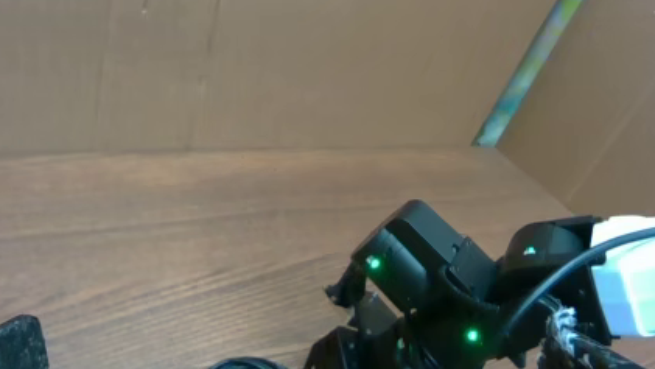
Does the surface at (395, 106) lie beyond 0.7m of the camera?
Yes.
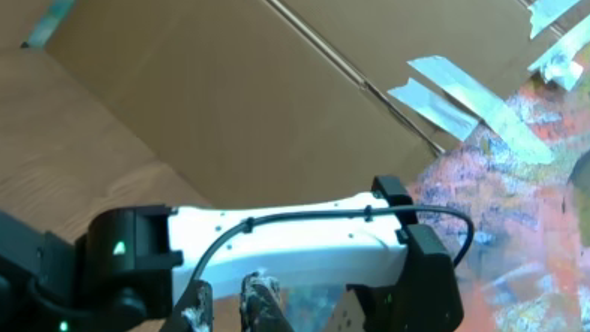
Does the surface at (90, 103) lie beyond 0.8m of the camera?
Yes.
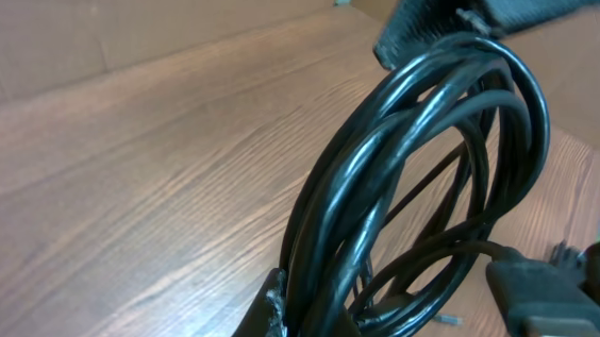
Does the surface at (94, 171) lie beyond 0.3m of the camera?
Yes.
